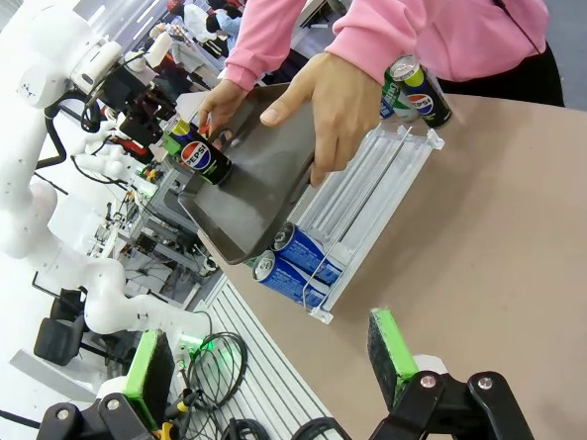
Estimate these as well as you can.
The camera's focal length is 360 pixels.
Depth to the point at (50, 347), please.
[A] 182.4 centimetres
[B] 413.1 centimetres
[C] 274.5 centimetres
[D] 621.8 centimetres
[C]
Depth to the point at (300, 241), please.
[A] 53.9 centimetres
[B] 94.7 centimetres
[A]
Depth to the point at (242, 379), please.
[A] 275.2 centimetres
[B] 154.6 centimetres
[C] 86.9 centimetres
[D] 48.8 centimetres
[C]
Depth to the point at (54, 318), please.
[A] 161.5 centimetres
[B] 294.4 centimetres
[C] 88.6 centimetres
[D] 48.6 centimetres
[B]
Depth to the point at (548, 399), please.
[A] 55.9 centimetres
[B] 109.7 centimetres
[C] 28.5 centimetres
[C]
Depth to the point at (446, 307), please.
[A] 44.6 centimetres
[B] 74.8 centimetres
[A]
